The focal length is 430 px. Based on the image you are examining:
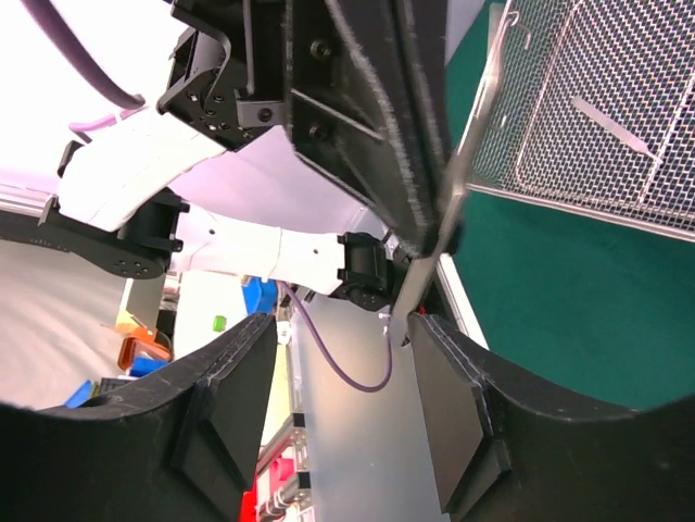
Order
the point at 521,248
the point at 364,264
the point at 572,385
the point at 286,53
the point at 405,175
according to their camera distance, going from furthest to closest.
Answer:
the point at 364,264 → the point at 521,248 → the point at 572,385 → the point at 286,53 → the point at 405,175

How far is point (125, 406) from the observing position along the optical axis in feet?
0.208

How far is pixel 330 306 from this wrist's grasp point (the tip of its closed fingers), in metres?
0.753

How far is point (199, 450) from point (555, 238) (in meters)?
0.421

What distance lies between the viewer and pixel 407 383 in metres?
0.597

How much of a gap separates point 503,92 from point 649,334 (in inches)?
11.41

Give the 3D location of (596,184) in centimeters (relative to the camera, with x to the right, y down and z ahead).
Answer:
(23.2, -6.9, 39.1)

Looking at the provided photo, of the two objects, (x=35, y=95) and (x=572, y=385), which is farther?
(x=35, y=95)

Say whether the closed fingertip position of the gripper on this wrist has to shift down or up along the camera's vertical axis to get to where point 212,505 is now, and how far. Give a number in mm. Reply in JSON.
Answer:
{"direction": "down", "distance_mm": 28}

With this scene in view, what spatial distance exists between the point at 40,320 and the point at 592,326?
9.420ft

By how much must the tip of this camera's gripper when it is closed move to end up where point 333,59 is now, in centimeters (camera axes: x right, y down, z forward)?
(-0.1, -8.9, 0.1)

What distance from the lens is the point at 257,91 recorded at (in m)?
0.172

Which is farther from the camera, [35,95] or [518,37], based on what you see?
[35,95]

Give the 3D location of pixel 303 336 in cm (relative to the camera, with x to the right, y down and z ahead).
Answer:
(-9.8, 18.1, 100.8)

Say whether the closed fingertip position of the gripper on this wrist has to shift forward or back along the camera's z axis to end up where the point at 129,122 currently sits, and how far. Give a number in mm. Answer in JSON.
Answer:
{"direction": "forward", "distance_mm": 152}

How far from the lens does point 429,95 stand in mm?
122

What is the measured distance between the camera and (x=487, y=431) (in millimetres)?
73

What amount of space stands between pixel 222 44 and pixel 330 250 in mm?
306

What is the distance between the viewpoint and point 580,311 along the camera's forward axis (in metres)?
0.381

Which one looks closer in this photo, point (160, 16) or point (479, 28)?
point (160, 16)

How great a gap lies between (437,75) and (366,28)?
24mm

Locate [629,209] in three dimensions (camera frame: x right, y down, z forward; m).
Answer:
(0.238, -0.042, 0.355)

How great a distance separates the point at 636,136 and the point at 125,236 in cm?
47.5

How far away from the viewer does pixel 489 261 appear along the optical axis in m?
0.497

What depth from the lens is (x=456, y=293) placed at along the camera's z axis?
1.758ft

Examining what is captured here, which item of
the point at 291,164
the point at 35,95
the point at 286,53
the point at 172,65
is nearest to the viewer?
the point at 286,53

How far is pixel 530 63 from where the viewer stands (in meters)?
0.472
